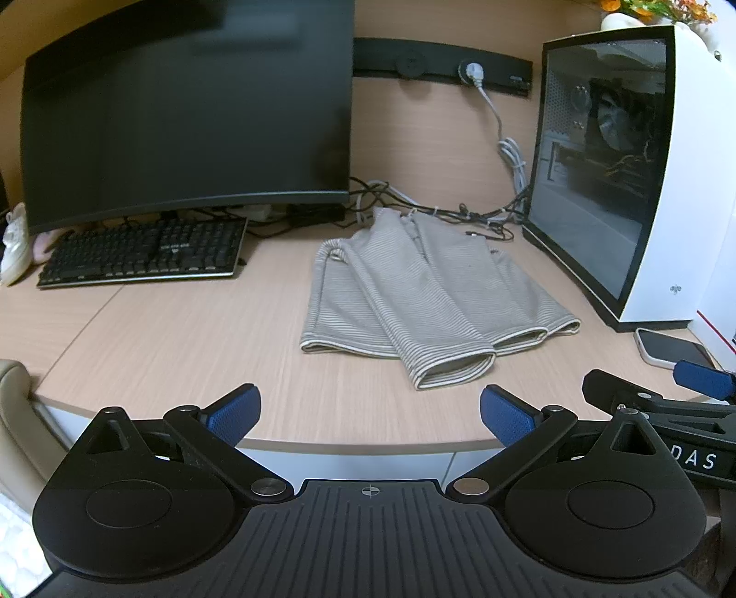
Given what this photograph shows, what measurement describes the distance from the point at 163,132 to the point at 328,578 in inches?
22.48

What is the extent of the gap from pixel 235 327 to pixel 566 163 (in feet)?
1.920

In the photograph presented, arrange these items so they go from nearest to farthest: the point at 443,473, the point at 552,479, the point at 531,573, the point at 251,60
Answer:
the point at 531,573 → the point at 552,479 → the point at 443,473 → the point at 251,60

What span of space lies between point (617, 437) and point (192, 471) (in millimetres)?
103

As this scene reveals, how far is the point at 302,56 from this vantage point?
1.295ft

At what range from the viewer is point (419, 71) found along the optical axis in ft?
1.789

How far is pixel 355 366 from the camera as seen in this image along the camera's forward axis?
0.326 m

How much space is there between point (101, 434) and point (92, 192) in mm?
580

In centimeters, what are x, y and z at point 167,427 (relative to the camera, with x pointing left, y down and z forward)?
(5.7, 3.5, 8.0)

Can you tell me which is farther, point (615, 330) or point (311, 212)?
point (311, 212)

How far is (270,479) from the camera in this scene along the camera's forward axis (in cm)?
6.3

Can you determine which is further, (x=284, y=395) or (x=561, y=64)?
(x=561, y=64)

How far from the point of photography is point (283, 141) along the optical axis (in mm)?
446

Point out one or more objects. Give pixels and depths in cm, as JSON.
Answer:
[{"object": "striped garment", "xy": [414, 299], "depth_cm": 42.1}]

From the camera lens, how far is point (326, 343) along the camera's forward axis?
332 mm

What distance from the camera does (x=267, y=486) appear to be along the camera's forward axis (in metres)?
0.060

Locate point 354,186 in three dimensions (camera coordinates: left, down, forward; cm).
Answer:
(2.8, -22.1, 63.7)

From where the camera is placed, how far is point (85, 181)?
1.356 feet
